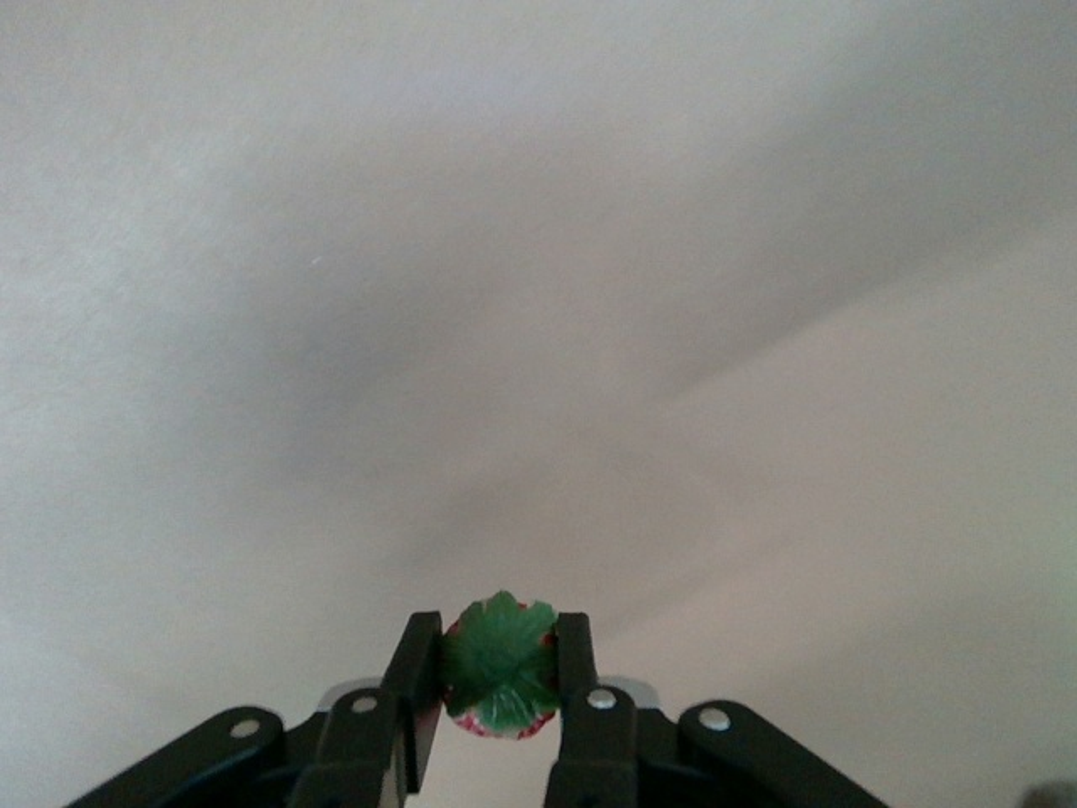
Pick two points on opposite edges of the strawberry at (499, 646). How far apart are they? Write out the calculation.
True size: about 3.2 cm
Opposite edges: (499, 593), (499, 736)
Apparent size = 736 - 593 = 143 px
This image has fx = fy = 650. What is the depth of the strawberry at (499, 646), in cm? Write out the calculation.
Depth = focal length * true size / apparent size = 650 * 3.2 / 143 = 14.5 cm
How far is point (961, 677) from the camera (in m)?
0.364
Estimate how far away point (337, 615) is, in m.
0.322
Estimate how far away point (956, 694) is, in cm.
37.1
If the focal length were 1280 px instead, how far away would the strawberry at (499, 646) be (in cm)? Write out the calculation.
Depth = focal length * true size / apparent size = 1280 * 3.2 / 143 = 28.6 cm
